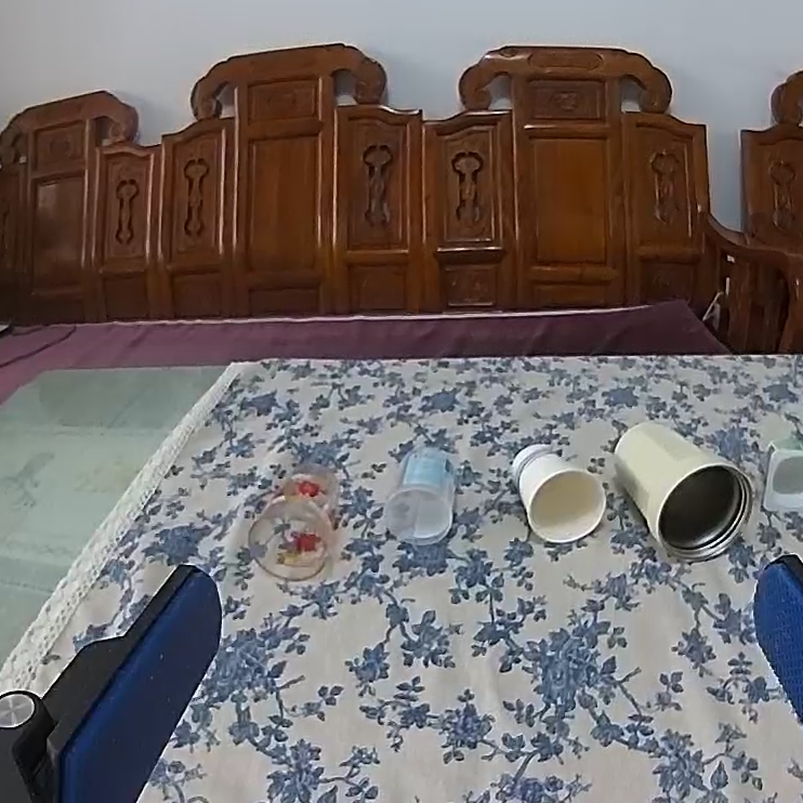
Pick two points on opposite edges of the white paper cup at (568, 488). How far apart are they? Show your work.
Actual size ≈ 6.7 cm
Edge pixels: (523, 503), (596, 479)
Apparent size = √((596 − 523)² + (503 − 479)²) = 77 px
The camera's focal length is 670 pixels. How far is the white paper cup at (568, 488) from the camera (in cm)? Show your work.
Distance = focal length × actual size / apparent size = 670 × 6.7 / 77 = 58.3 cm
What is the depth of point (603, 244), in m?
1.587
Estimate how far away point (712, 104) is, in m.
1.560
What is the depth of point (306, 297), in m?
1.596
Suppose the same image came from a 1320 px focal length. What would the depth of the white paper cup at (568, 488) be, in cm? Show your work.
Distance = focal length × actual size / apparent size = 1320 × 6.7 / 77 = 114.9 cm
